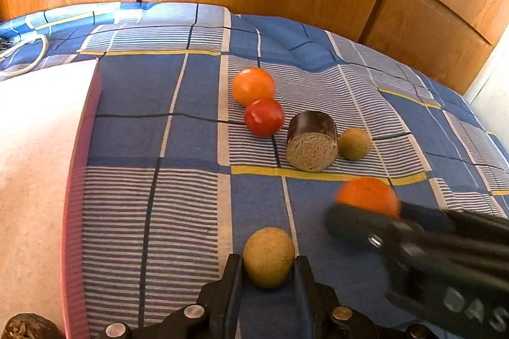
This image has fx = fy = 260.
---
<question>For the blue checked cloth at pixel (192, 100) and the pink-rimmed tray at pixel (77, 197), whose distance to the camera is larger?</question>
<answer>The blue checked cloth.</answer>
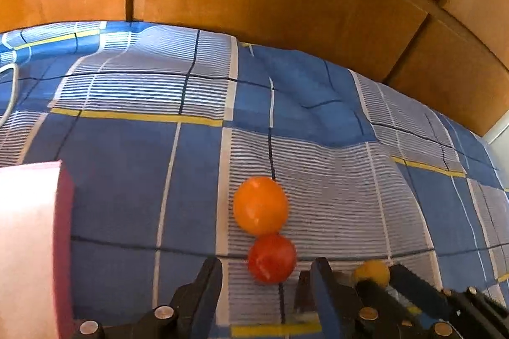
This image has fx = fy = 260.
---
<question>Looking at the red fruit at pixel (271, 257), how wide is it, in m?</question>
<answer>0.028 m.</answer>
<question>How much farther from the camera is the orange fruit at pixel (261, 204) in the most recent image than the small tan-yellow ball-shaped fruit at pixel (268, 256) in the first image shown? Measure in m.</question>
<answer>0.042 m.</answer>
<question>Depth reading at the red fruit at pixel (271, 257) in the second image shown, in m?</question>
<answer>0.145 m.</answer>
